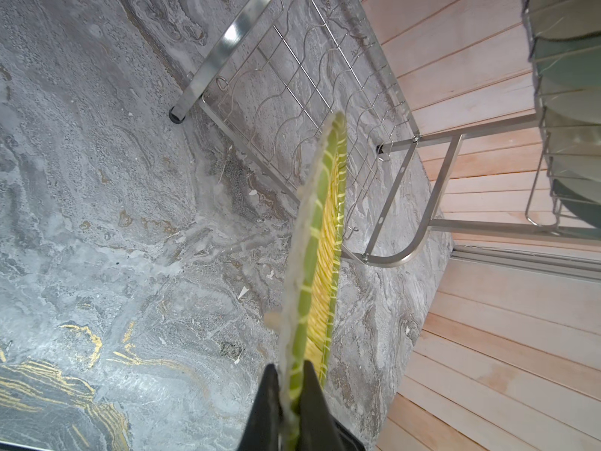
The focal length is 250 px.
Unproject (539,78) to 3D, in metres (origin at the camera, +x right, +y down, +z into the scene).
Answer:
(0.143, -0.082, 0.161)

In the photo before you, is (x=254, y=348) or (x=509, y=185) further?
(x=509, y=185)

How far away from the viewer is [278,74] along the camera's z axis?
0.365m

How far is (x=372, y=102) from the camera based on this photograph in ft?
1.650

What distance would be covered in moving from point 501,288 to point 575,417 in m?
0.279

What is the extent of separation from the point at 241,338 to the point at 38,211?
0.261 m

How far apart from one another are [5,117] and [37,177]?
48 millimetres

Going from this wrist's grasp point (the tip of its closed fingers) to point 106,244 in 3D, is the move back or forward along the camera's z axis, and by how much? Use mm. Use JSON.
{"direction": "forward", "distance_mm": 156}

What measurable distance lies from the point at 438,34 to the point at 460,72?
0.251ft

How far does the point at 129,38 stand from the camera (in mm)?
252

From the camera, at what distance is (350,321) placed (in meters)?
0.512

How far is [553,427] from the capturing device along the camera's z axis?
20.92 inches

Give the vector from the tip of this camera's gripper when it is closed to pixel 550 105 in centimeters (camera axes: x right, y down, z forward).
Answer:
(16.0, -12.3, 7.4)

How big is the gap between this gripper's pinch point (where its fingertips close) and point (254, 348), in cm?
30.6

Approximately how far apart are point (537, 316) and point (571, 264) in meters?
0.145

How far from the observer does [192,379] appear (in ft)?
1.024

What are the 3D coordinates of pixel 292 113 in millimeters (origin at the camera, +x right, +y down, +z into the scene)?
(-14, -157, 384)

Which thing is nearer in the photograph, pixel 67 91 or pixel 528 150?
pixel 67 91

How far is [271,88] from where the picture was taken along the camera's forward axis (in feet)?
1.174

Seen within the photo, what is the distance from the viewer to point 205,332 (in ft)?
1.047

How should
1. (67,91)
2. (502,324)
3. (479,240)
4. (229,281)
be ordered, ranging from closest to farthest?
1. (67,91)
2. (229,281)
3. (502,324)
4. (479,240)

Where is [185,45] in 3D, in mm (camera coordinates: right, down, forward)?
(-131, -190, 285)

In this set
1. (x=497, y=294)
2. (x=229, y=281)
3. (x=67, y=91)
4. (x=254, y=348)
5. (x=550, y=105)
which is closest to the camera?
(x=550, y=105)

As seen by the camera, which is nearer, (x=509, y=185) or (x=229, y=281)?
(x=229, y=281)

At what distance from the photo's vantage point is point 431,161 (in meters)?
0.657

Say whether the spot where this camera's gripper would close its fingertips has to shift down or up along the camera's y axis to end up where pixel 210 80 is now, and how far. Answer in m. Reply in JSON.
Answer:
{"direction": "up", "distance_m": 0.162}

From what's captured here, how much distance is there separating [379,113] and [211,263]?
0.425 meters
